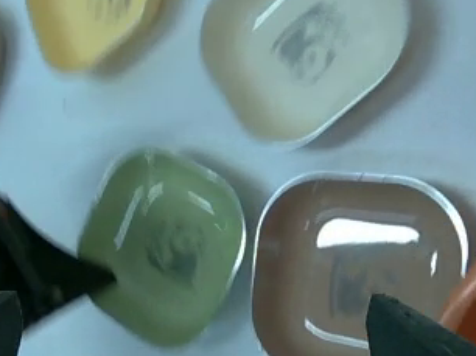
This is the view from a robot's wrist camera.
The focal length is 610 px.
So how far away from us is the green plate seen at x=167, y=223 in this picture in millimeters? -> Around 524 mm.
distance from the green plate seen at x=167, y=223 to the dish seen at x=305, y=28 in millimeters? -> Around 193 mm.
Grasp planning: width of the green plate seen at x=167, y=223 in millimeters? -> My estimate is 138 mm.
